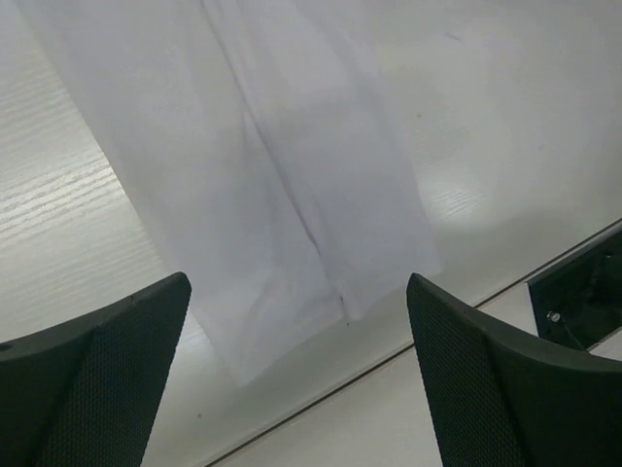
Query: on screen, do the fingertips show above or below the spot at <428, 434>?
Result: above
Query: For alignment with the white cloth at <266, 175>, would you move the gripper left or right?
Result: left
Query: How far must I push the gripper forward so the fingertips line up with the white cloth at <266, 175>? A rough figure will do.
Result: 0.14 m
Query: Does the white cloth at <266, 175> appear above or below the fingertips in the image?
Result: above
